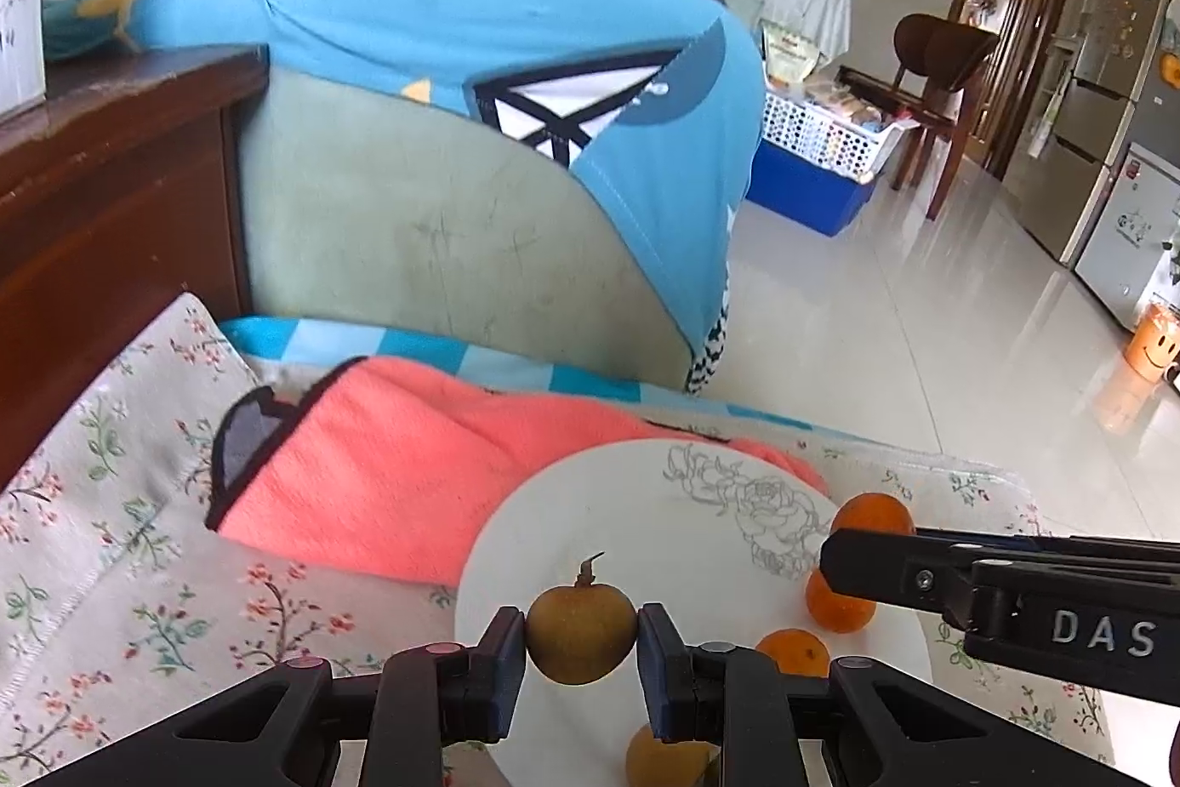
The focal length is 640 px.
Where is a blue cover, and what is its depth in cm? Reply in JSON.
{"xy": [415, 22], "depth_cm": 27.1}
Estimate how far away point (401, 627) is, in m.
0.242
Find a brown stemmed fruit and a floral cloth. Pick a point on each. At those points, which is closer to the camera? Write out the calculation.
Brown stemmed fruit: pixel (582, 635), depth: about 14.2 cm
Floral cloth: pixel (76, 561), depth: about 21.6 cm
Comparison: 14.2 < 21.6
Answer: brown stemmed fruit
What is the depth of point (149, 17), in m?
0.270
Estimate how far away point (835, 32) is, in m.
1.779
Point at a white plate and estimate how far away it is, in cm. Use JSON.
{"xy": [627, 510], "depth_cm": 28.6}
